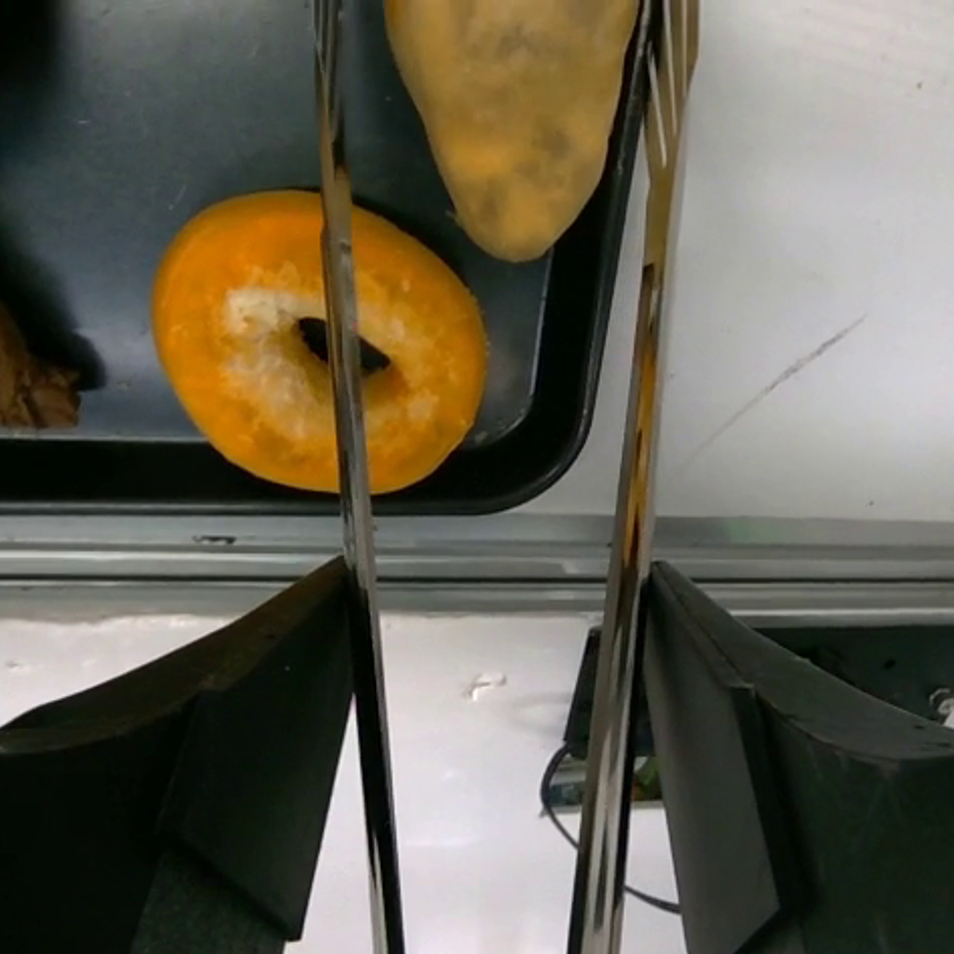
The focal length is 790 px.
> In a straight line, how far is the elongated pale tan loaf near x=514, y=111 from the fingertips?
12.2 cm from the fingertips.
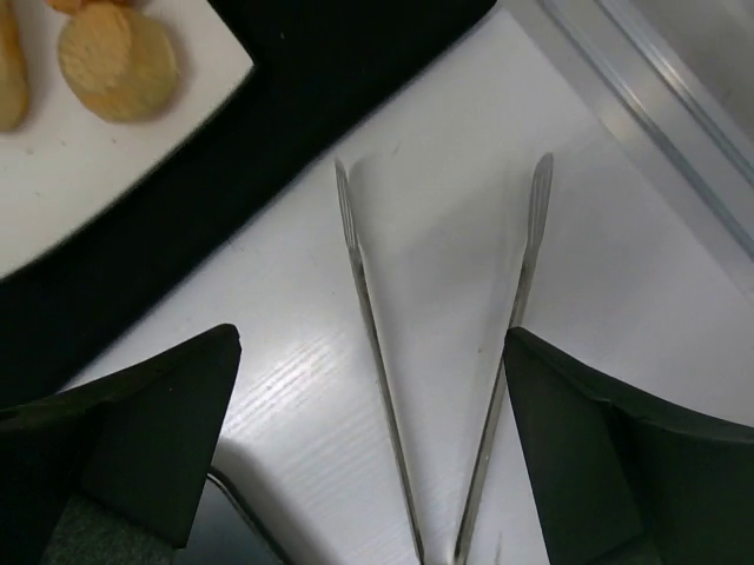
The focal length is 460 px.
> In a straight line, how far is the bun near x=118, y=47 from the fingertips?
23.1 cm from the fingertips.
